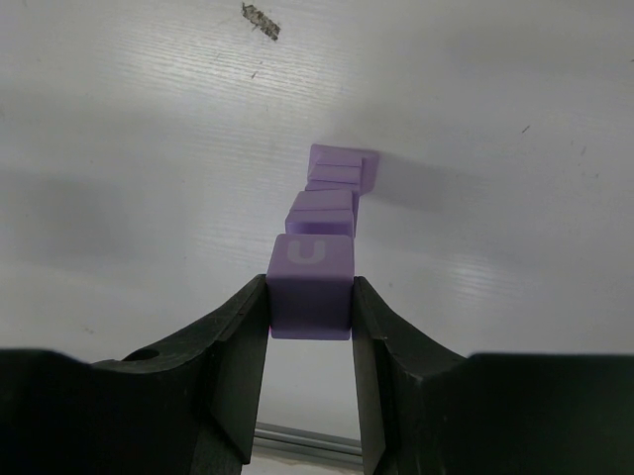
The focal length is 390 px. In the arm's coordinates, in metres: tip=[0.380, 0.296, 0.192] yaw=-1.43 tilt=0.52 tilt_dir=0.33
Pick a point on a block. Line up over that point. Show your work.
Block: pixel (311, 267)
Going straight down, the gripper lands at: (310, 284)
Error right in the picture ≈ 0.002 m
Error up in the picture ≈ 0.012 m
Picture right, in the arm's axes = (cos(yaw), sin(yaw)) = (cos(-1.43), sin(-1.43)) = (0.140, -0.990)
Picture up, in the arm's axes = (-sin(yaw), cos(yaw)) = (0.990, 0.140)
Move = error right * picture right + error up * picture up = 0.002 * (0.140, -0.990) + 0.012 * (0.990, 0.140) = (0.012, 0.000) m
Target = tip + move = (0.380, 0.296) + (0.012, 0.000) = (0.392, 0.296) m
Length of the move = sqrt(0.012^2 + 0.000^2) = 0.012 m
Lined up before moving (within 0.02 m)? 0.012 < 0.02, so yes
